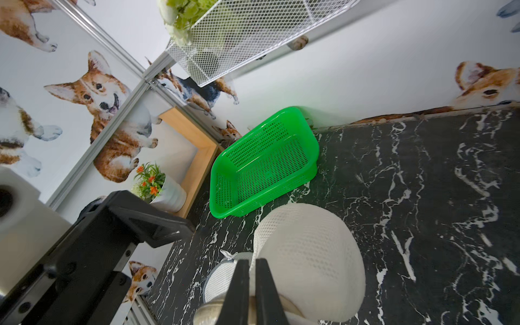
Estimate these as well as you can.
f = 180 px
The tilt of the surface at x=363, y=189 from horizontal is 0°.
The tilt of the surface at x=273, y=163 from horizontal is 2°.
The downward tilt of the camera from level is 40°.
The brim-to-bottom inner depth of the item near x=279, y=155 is 9.3 cm.
